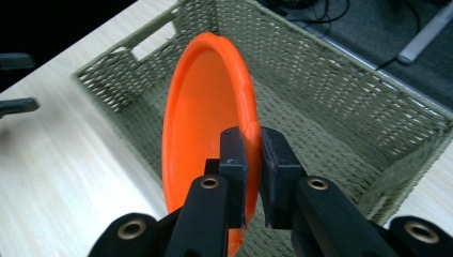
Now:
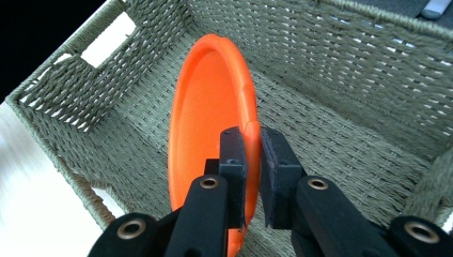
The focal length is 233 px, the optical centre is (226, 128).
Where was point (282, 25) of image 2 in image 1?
[294, 56]
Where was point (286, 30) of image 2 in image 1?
[296, 61]
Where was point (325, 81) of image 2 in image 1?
[317, 103]
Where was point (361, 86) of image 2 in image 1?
[343, 111]
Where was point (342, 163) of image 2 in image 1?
[322, 165]
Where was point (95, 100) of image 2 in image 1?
[130, 86]
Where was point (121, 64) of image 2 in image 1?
[156, 61]
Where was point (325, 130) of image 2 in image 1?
[312, 139]
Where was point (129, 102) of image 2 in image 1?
[156, 92]
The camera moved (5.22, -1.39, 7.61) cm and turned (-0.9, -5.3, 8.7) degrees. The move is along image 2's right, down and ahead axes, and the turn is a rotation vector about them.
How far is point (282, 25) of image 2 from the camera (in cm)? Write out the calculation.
In image 1: (294, 56)
Lens distortion: small
Without the rotation = (294, 56) rotated by (0.9, 5.3, -8.7) degrees = (306, 38)
Parallax in x = 306 - 282 = 24 px
Pixels from centre = 306 - 226 = 80 px
Depth = (focal length * move right - pixels from centre * move ahead) / parallax = (233 * 5.22 - 80 * 7.61) / 24 = (1216.26 - 608.8) / 24 = 607.46 / 24 = 25.3 cm
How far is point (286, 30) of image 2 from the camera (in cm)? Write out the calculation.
In image 1: (296, 61)
Lens distortion: small
Without the rotation = (296, 61) rotated by (0.9, 5.3, -8.7) degrees = (309, 43)
Parallax in x = 309 - 286 = 23 px
Pixels from centre = 309 - 226 = 83 px
Depth = (focal length * move right - pixels from centre * move ahead) / parallax = (233 * 5.22 - 83 * 7.61) / 23 = (1216.26 - 631.63) / 23 = 584.63 / 23 = 25.4 cm
